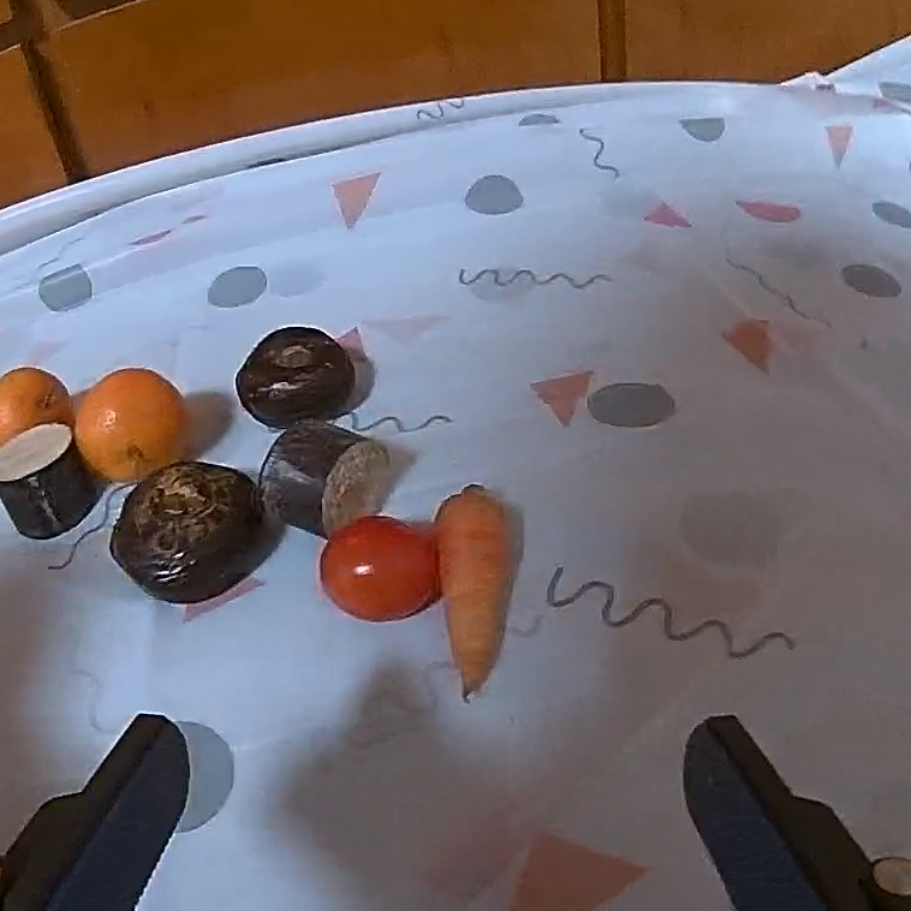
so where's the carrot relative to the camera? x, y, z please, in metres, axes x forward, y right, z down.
0.198, 0.011, 0.003
